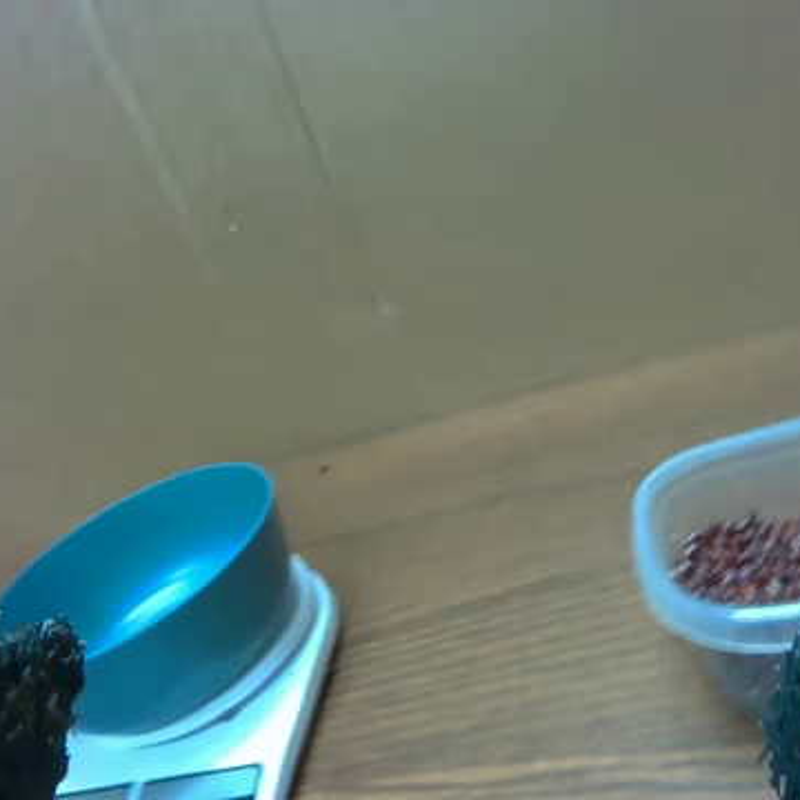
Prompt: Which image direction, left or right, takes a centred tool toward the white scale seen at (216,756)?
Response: left

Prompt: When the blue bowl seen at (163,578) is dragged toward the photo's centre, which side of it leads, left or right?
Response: right

